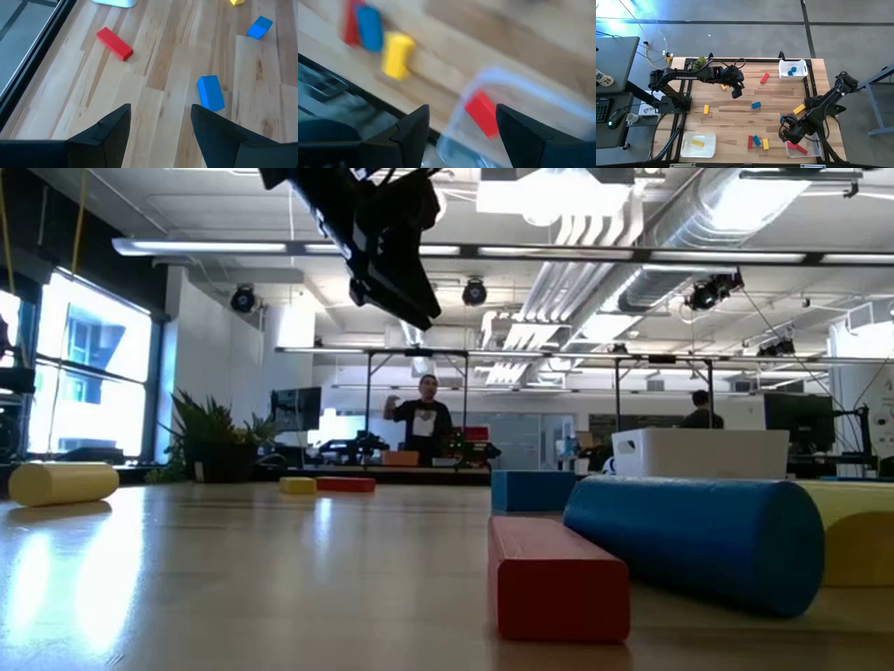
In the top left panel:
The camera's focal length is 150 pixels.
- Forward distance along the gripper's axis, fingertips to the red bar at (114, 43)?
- Approximately 0.239 meters.
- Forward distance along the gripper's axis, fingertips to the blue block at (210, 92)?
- Approximately 0.149 meters.
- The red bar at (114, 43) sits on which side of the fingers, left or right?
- Left.
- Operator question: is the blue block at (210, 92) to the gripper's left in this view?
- No.
